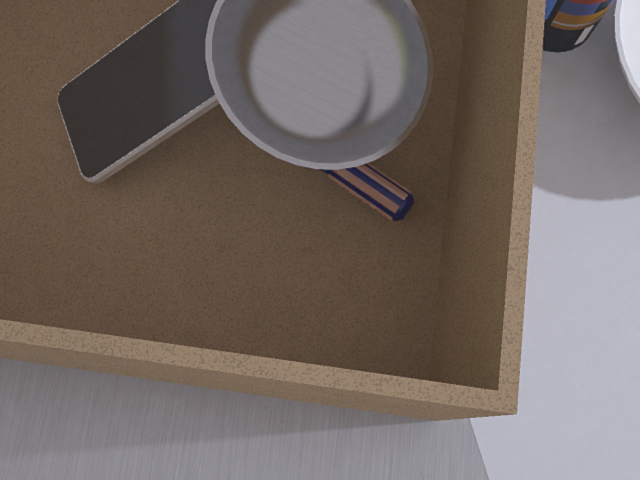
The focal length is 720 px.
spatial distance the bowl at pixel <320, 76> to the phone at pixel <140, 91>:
0.109 meters
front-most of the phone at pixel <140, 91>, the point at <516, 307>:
the point at <516, 307>
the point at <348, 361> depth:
0.410 meters
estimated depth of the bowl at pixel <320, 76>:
0.382 meters
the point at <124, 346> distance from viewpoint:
0.246 meters
